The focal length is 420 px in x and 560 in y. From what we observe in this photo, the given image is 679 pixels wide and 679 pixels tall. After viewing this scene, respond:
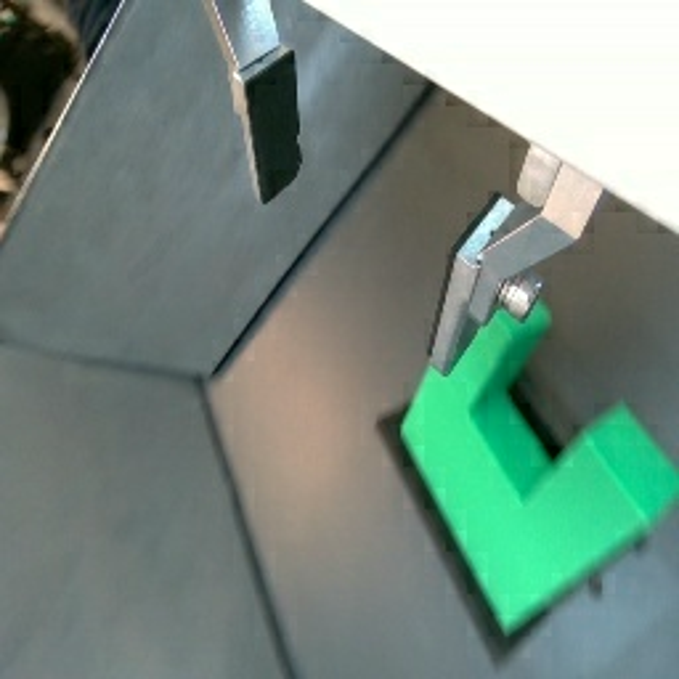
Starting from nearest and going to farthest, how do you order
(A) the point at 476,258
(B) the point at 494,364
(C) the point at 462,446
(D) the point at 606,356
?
1. (A) the point at 476,258
2. (B) the point at 494,364
3. (C) the point at 462,446
4. (D) the point at 606,356

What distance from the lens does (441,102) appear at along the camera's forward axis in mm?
328

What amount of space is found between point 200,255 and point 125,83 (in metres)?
0.120

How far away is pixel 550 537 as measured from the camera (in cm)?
18.1

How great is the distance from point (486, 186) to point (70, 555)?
0.378 meters

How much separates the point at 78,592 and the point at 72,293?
0.200 m

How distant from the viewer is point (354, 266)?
1.129 feet

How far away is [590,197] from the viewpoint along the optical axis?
3.53 inches

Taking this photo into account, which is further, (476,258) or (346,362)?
(346,362)

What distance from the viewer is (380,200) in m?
0.341

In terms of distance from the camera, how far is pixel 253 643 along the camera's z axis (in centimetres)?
30.9

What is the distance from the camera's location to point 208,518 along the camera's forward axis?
1.146 feet

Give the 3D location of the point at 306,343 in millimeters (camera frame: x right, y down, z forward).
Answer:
(-22, 3, 356)

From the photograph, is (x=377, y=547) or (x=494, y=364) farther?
(x=377, y=547)

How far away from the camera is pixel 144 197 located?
363 mm

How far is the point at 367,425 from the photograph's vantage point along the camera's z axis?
312 mm

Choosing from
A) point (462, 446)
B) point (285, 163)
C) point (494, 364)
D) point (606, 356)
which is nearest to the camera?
point (285, 163)

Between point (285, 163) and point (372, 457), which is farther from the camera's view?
point (372, 457)

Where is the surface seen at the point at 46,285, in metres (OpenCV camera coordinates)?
(-0.268, -0.038, 0.385)

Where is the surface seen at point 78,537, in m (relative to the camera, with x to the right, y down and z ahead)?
(-0.202, 0.118, 0.326)

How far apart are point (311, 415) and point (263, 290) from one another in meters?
0.099

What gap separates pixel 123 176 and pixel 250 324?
0.147 metres

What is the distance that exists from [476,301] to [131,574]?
31.6 cm
